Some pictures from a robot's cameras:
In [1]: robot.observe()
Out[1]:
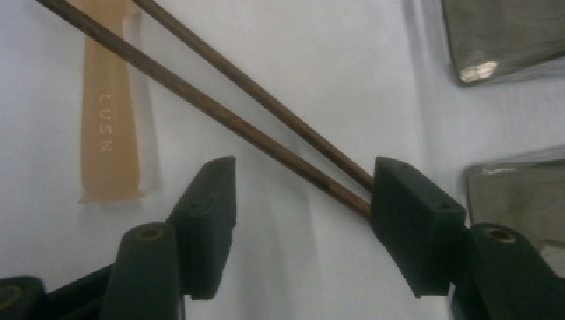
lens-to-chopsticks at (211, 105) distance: 0.126 metres
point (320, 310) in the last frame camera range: 0.138 metres
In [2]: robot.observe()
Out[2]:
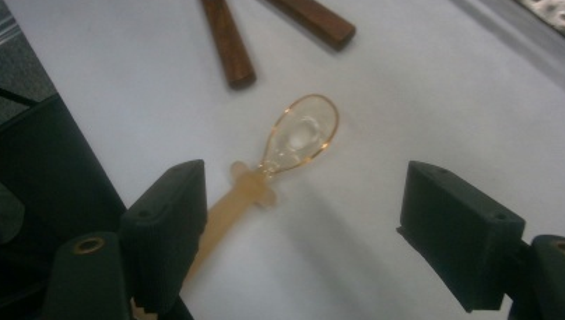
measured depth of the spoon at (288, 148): 0.160 metres
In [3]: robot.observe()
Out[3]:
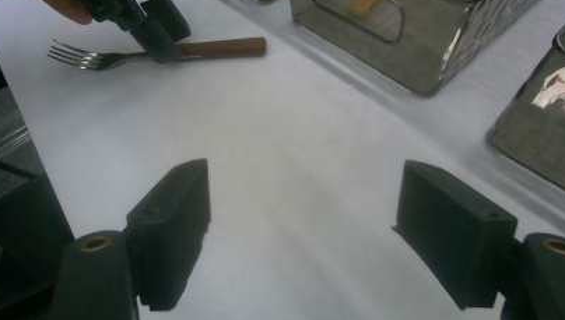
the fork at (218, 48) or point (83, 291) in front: point (83, 291)
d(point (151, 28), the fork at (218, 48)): 0.056 metres
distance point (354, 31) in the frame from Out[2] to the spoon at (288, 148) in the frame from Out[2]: 0.078 metres
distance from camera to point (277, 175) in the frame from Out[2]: 0.156 metres
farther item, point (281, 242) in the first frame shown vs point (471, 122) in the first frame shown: point (471, 122) in the first frame shown
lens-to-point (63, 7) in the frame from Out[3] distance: 0.215 metres
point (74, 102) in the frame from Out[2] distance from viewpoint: 0.172 metres
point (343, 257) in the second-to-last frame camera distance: 0.144 metres
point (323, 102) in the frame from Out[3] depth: 0.232 metres
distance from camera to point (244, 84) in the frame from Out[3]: 0.252 metres
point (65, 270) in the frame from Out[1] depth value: 0.108 metres
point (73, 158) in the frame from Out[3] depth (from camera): 0.231 metres
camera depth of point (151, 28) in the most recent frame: 0.237 metres
